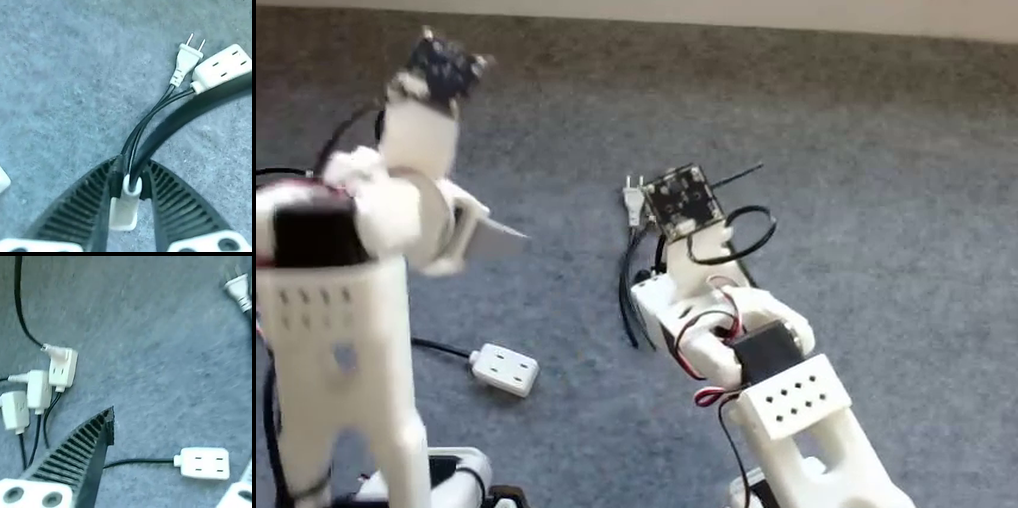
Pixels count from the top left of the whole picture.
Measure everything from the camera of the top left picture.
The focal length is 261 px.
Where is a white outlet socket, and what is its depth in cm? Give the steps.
Location: (223, 67)
Edges: (192, 79), (247, 55)
Size in the image = √((247 - 192)² + (79 - 55)²) = 60 px
True size ≈ 5.2 cm
Distance = focal length × true size / size in the image = 261 × 5.2 / 60 = 22.6 cm
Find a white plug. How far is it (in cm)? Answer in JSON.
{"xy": [124, 204], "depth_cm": 12.0}
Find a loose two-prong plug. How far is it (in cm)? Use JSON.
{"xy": [189, 57], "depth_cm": 24.2}
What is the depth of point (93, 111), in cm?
23.3
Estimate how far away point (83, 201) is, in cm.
9.4
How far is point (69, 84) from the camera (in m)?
0.240
